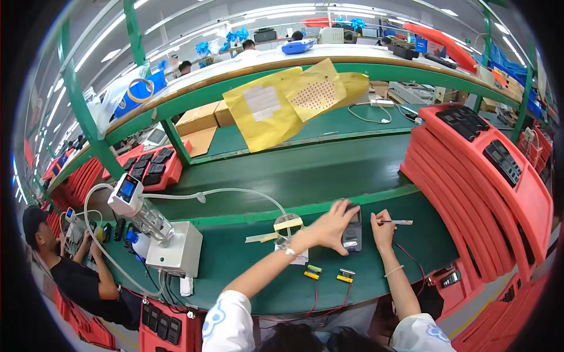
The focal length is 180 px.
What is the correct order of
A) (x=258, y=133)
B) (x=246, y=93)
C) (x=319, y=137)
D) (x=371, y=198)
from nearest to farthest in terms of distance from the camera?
(x=246, y=93), (x=258, y=133), (x=371, y=198), (x=319, y=137)

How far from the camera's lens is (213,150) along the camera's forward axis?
908 mm

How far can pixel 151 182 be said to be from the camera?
67.9 centimetres

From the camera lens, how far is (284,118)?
37.4 cm

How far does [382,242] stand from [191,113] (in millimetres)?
1234

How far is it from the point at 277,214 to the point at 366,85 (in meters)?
0.47

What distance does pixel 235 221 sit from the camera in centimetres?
58.5

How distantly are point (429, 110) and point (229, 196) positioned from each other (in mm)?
1480

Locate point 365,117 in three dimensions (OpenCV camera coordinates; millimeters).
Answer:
(431, -332, 942)

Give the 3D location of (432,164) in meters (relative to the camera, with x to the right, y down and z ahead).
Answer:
(0.454, -0.034, 0.445)

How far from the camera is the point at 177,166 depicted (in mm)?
772

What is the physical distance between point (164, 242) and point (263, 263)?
34.0cm

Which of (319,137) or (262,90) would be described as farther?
(319,137)

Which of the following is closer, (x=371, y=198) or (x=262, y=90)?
(x=262, y=90)

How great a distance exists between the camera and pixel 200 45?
208.6 centimetres

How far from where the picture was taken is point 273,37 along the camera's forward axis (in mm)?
2246

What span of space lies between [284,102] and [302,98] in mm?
39

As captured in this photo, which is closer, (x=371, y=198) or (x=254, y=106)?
(x=254, y=106)

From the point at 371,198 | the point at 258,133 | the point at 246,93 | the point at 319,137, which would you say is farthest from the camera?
the point at 319,137

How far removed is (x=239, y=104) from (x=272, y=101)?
2.71 inches

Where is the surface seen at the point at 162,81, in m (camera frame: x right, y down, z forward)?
(-0.429, -0.313, 0.429)

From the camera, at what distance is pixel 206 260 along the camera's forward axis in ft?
1.58

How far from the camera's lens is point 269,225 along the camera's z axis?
1.891ft
